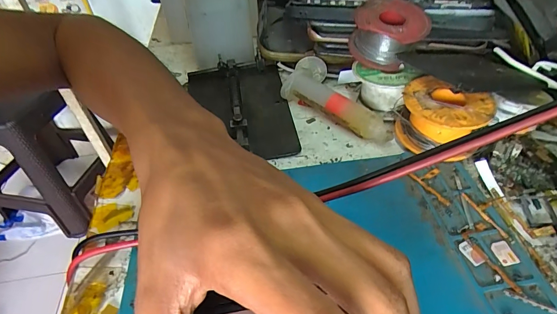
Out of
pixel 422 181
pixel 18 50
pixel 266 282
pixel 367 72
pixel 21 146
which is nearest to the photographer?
pixel 266 282

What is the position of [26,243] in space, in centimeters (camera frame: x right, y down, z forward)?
(-95.9, 32.9, 132.1)

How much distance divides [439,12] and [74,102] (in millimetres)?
1096

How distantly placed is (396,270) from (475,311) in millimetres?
61

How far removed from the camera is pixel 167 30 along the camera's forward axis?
14.97 inches

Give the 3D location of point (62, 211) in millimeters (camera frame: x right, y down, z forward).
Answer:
(-778, 197, 1248)

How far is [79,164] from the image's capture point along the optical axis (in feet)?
5.577

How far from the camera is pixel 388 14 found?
0.240 metres

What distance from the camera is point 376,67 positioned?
0.250 meters

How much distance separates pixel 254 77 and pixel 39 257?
1386 mm

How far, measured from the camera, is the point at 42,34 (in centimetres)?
29.5

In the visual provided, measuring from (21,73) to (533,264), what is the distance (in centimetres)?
36.3

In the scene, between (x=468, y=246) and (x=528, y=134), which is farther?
(x=528, y=134)

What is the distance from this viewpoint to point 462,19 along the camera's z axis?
0.251 metres

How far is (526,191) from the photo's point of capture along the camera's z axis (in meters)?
0.198

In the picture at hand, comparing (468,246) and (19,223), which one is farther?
(19,223)

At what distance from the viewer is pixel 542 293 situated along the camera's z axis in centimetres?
15.8

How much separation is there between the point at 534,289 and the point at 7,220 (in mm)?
1733

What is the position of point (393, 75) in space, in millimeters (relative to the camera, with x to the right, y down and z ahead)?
(80, -56, 239)

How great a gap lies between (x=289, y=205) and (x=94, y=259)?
121 millimetres

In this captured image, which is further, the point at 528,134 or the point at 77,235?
the point at 77,235

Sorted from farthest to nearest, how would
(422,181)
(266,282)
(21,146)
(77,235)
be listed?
1. (77,235)
2. (21,146)
3. (422,181)
4. (266,282)

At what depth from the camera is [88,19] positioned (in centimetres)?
32.1
